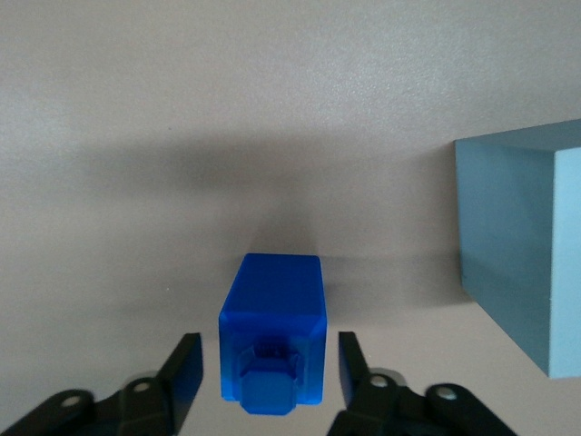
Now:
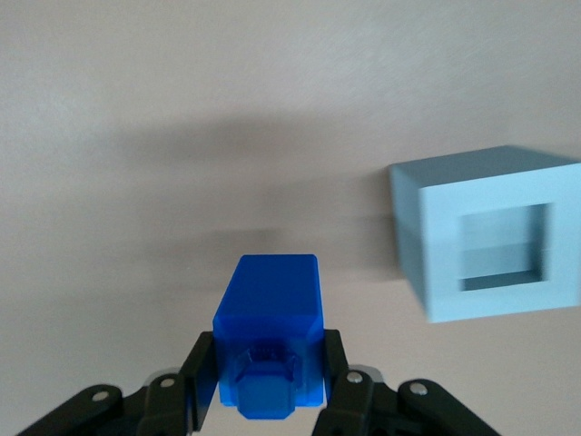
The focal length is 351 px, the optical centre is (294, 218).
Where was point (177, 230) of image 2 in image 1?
[152, 236]
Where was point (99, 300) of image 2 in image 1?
[43, 335]
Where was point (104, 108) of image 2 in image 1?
[47, 59]
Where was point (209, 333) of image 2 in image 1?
on the gripper
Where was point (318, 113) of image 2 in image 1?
[355, 66]
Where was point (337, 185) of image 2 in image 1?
[380, 172]
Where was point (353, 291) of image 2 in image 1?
[398, 321]
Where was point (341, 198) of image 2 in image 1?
[386, 190]
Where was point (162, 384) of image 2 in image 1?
on the gripper
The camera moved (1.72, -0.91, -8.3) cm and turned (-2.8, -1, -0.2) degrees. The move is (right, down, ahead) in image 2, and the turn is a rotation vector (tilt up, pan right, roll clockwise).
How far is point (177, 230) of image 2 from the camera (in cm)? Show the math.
Match in image 1: (152, 236)
Lens distortion: small
Corrected for the turn = (152, 236) rotated by (2.8, 1, 0.2) degrees = (159, 218)
Shift in x = 159 − 177 = -18 px
Pixels from centre = 159 − 294 = -135 px
Depth = (focal length × move right − pixels from centre × move ahead) ÷ shift = (351 × 1.72 − (-135) × (-8.3)) ÷ (-18) = (603.72 − 1120.5) ÷ (-18) = -516.78 ÷ (-18) = 28.7 cm
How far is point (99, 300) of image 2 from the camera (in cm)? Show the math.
Match in image 1: (43, 335)
Lens distortion: small
Corrected for the turn = (43, 335) rotated by (2.8, 1, 0.2) degrees = (55, 314)
Shift in x = 55 − 99 = -44 px
Pixels from centre = 55 − 294 = -239 px
Depth = (focal length × move right − pixels from centre × move ahead) ÷ shift = (351 × 1.72 − (-239) × (-8.3)) ÷ (-44) = (603.72 − 1983.7) ÷ (-44) = -1379.98 ÷ (-44) = 31.4 cm
